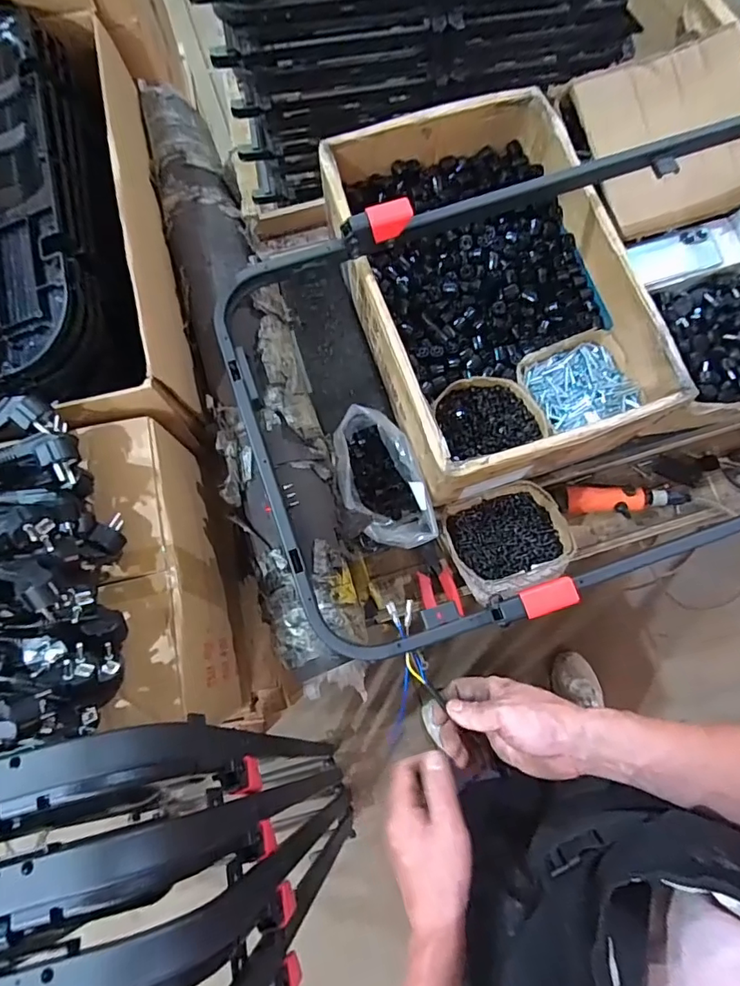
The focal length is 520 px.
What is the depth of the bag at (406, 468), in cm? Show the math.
Opposite edges: (361, 405), (397, 548)
Physical span ≈ 21.6 cm
Apparent span = √((397 - 361)² + (548 - 405)²) = 147 px
Distance from the camera = focal length · physical span / apparent span = 520 · 21.6 / 147 = 76.4 cm
